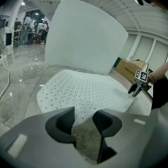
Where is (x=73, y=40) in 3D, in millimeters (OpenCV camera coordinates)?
(-84, -325, 294)

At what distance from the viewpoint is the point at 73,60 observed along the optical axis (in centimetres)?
40.4

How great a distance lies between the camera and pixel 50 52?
312 millimetres

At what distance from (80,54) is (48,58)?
0.278m

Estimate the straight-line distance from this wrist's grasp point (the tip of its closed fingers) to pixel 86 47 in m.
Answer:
0.423

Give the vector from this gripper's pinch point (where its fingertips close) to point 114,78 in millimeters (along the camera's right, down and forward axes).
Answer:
(397, -123, 489)

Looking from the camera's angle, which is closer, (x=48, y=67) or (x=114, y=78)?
(x=48, y=67)

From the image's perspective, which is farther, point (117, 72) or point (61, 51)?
point (117, 72)

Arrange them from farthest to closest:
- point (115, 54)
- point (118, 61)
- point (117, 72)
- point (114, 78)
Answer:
point (118, 61) → point (117, 72) → point (114, 78) → point (115, 54)

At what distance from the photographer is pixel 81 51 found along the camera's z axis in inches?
14.25

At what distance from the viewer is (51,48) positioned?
295 mm

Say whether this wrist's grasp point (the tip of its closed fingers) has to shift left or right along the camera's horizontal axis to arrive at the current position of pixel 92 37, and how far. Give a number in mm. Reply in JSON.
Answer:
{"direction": "right", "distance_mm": 53}

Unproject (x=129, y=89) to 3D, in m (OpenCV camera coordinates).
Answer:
(0.370, 0.049, 0.313)

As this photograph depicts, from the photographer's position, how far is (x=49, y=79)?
9.21 inches

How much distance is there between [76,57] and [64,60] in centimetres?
10.7

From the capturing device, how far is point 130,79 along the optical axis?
41.20 inches

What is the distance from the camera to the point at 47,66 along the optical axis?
316 mm

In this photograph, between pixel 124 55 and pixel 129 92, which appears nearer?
pixel 129 92

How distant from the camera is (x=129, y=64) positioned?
1006mm

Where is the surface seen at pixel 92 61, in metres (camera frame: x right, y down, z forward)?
(0.086, -0.219, 0.443)

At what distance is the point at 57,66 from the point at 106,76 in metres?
0.487

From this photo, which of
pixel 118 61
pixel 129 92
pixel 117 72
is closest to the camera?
pixel 129 92

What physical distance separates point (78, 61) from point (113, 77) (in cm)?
52.2

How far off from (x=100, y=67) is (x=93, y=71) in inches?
3.46

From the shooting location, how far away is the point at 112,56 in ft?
1.437

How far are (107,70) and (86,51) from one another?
1.120ft
